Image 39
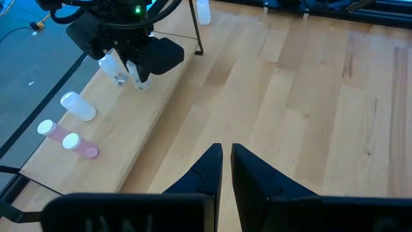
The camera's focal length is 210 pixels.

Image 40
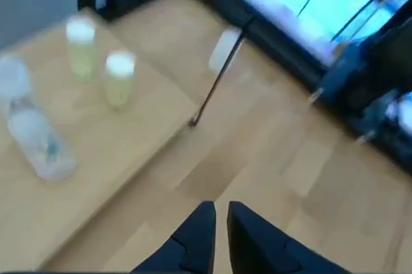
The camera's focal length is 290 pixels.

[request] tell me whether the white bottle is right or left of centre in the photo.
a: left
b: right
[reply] a
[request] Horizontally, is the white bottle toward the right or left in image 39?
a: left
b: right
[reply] a
